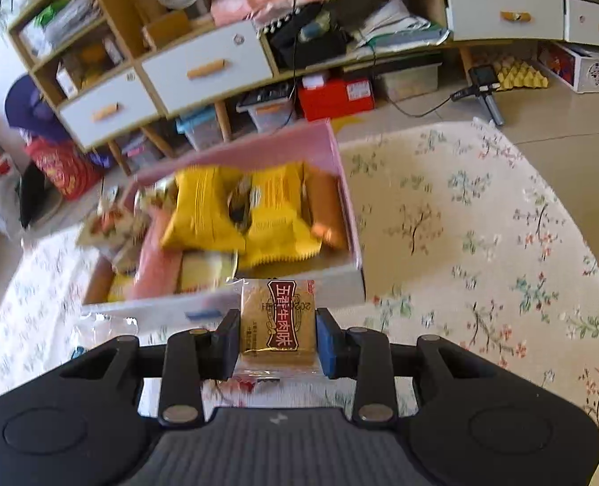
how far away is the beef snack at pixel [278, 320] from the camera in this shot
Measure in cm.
12.8 cm
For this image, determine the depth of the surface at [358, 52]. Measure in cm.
82.5 cm
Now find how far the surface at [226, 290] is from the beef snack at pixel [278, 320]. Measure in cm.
10.7 cm
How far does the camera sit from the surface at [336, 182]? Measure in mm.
325 mm
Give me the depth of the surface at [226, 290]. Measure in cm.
22.6 cm
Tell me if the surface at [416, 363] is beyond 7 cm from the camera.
yes
